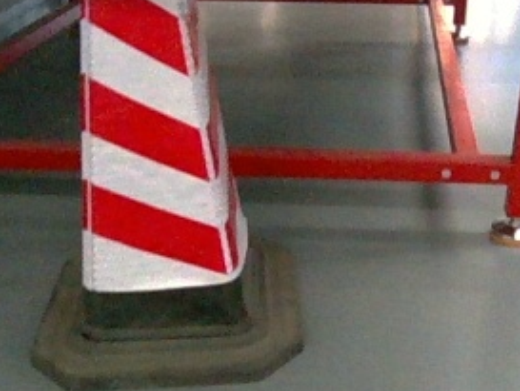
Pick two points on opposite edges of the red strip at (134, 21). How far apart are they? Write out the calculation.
Real size ≈ 5.4 cm
Endpoints: (123, 40), (148, 0)
Apparent size = √((148 − 123)² + (40 − 0)²) = 47 px
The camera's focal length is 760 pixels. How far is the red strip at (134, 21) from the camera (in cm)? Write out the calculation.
Depth = focal length × real size / apparent size = 760 × 5.4 / 47 = 87.3 cm
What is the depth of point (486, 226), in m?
1.371
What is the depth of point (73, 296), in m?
1.116
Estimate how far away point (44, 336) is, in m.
1.039
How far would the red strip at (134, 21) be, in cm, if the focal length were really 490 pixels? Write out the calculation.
Depth = focal length × real size / apparent size = 490 × 5.4 / 47 = 56.3 cm
